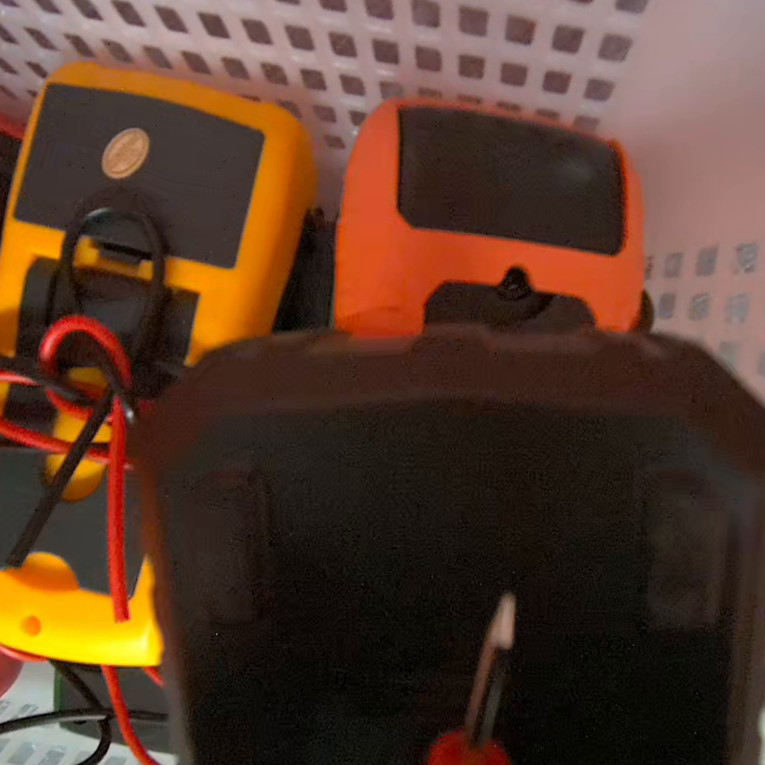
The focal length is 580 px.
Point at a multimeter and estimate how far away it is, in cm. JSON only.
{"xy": [489, 210], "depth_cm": 13.2}
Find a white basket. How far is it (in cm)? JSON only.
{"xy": [746, 45], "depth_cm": 11.0}
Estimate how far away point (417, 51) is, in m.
0.13
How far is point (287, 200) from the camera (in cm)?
14.9
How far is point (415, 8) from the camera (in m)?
0.12
